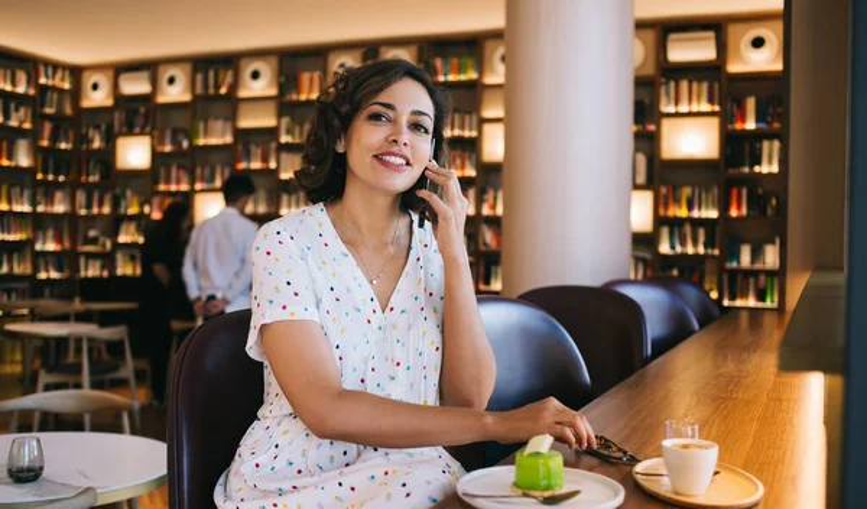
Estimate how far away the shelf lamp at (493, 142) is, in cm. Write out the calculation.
Endpoints: (493, 121), (492, 163)
Real size ≈ 38.5 cm
Apparent size = √((493 − 492)² + (163 − 121)²) = 42 px
Focal length ≈ 870 px
Distance = focal length × real size ÷ apparent size = 870 × 38.5 ÷ 42 = 797.5 cm
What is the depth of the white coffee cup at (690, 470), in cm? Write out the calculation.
Endpoints: (690, 438), (691, 496)
Real size ≈ 7.3 cm
Apparent size = √((691 − 690)² + (496 − 438)²) = 58 px
Distance = focal length × real size ÷ apparent size = 870 × 7.3 ÷ 58 = 109.5 cm
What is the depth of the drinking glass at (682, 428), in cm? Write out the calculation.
Endpoints: (664, 429), (699, 429)
Real size ≈ 5.0 cm
Apparent size = 699 − 664 = 35 px
Distance = focal length × real size ÷ apparent size = 870 × 5.0 ÷ 35 = 124.3 cm
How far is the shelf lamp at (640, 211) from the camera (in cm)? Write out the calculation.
Endpoints: (642, 189), (642, 233)
Real size ≈ 38.0 cm
Apparent size = 233 − 189 = 44 px
Distance = focal length × real size ÷ apparent size = 870 × 38.0 ÷ 44 = 751.4 cm
